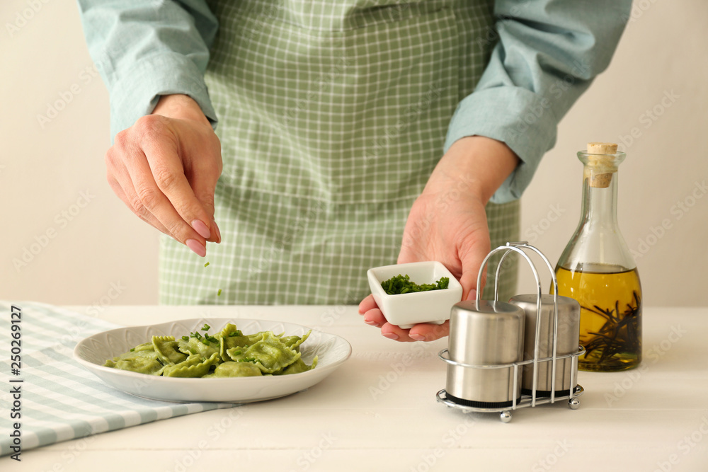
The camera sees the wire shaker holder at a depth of 84.1 centimetres.
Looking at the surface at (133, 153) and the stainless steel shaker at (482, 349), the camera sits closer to the stainless steel shaker at (482, 349).
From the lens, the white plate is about 84.5 centimetres away.
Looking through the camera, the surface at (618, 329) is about 95.7 centimetres away.
